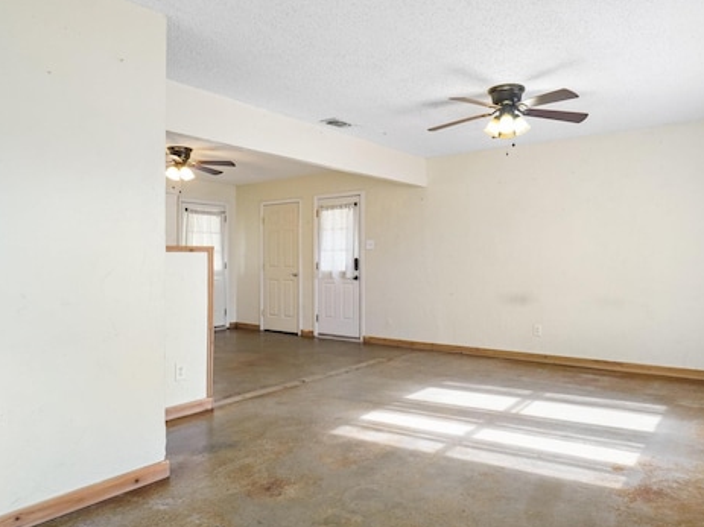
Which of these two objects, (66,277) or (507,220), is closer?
(66,277)

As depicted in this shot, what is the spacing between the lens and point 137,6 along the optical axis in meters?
2.86

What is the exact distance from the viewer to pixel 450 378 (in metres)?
5.21

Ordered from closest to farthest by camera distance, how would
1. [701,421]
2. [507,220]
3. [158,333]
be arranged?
[158,333], [701,421], [507,220]

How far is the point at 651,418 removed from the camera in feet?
12.4

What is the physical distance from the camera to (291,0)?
2.76 meters

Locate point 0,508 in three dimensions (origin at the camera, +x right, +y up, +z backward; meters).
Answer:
(-1.55, -1.09, -2.35)

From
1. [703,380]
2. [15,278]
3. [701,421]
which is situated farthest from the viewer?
[703,380]

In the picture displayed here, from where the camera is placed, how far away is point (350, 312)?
25.5 feet

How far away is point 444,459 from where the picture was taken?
10.2ft

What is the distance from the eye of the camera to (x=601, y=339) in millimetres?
5520

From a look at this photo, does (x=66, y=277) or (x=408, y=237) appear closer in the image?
(x=66, y=277)

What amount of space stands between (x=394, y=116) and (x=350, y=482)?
3370 mm

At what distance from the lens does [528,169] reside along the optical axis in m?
6.03

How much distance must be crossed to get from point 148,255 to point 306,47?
167 centimetres

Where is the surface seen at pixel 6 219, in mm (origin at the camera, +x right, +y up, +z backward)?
(-1551, 199, -2397)

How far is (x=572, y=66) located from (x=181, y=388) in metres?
3.84

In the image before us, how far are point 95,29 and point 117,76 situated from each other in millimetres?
240

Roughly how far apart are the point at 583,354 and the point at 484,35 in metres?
3.99

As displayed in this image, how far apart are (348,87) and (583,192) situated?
3134mm

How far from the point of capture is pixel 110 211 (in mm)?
2734

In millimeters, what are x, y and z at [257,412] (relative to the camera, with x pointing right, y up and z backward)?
(-747, -1193, -4113)

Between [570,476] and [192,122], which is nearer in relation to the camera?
[570,476]
